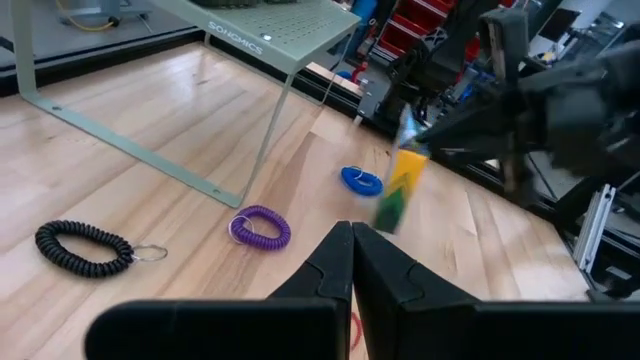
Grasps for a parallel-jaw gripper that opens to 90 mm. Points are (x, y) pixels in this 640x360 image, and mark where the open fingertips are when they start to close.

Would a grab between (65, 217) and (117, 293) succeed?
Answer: No

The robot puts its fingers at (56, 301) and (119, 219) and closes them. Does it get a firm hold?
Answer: Yes

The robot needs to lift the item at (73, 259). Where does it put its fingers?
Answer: [[41, 298], [126, 218]]

